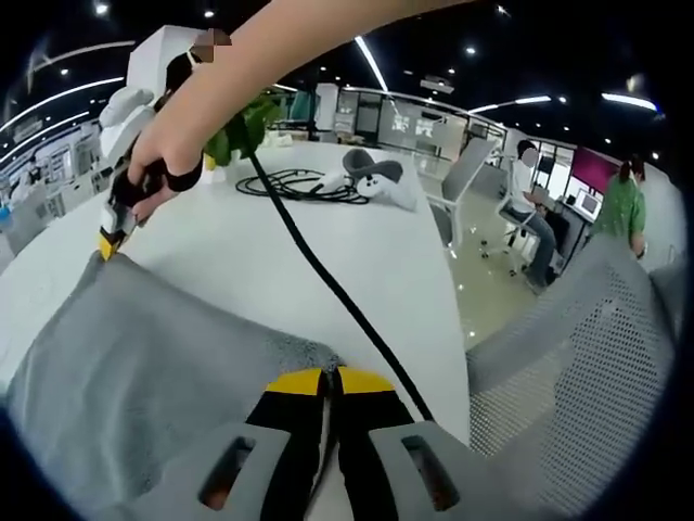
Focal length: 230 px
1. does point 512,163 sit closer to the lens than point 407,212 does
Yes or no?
no
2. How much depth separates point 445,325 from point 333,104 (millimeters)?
4708 millimeters
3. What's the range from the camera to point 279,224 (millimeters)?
349 millimeters
